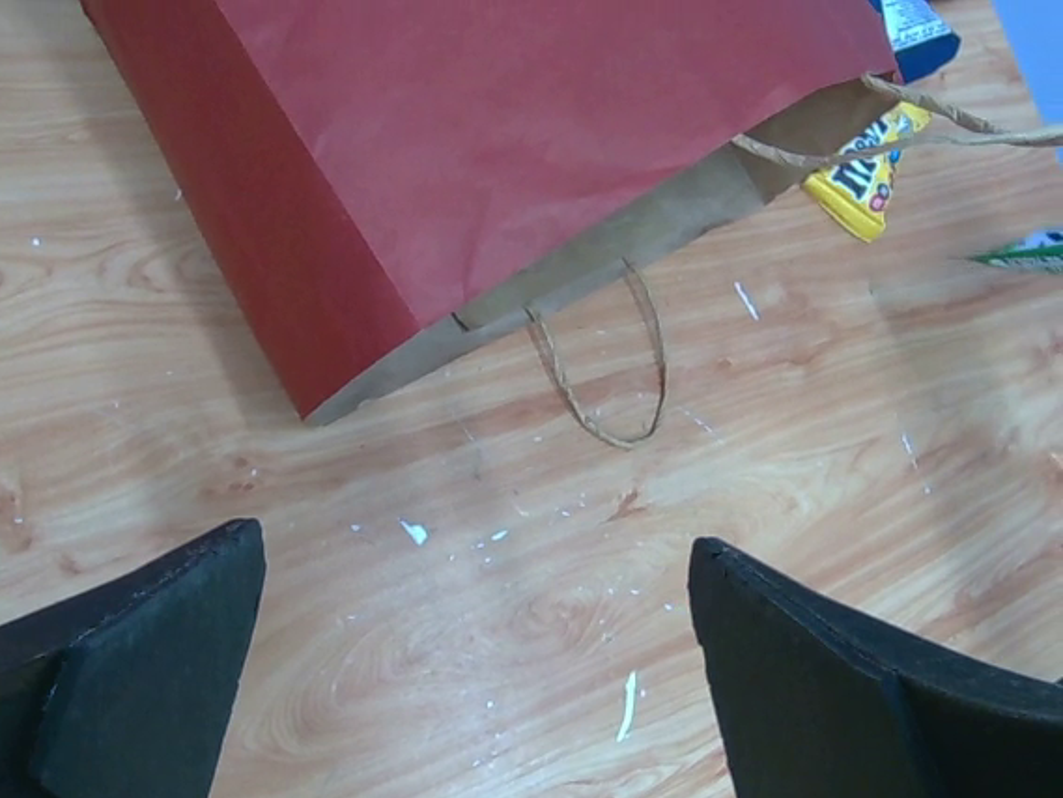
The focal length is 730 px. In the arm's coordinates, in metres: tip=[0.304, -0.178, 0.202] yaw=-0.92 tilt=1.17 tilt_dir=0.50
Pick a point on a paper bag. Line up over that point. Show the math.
Paper bag: at (404, 171)
Where the gripper would land: (332, 602)
Gap right in the image: about -0.006 m, ignoring height (the point only appears right of the landing spot because of the viewpoint)
Gap up in the image: about 0.127 m
Image right, in the arm's axes = (cos(yaw), sin(yaw)) = (cos(-0.92), sin(-0.92)) = (0.606, -0.796)
Image up, in the arm's axes = (-sin(yaw), cos(yaw)) = (0.796, 0.606)
Move = gap right * image right + gap up * image up = -0.006 * (0.606, -0.796) + 0.127 * (0.796, 0.606) = (0.097, 0.082) m
Target = tip + move = (0.304, -0.178) + (0.097, 0.082) = (0.401, -0.096) m
Distance to move = sqrt(0.097^2 + 0.082^2) = 0.127 m
Already lined up (within 0.02 m)? 0.127 >= 0.02, so no
